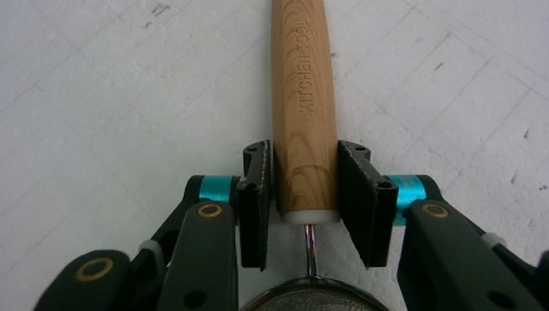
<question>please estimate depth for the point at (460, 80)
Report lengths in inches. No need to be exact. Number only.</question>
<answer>5</answer>
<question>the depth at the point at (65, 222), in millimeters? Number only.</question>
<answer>110</answer>
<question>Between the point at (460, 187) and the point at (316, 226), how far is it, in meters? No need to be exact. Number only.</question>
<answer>0.06</answer>
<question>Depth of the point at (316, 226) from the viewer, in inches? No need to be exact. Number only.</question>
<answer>4</answer>
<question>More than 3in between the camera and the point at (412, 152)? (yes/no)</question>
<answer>Yes</answer>
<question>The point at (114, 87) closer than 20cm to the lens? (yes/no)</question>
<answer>Yes</answer>
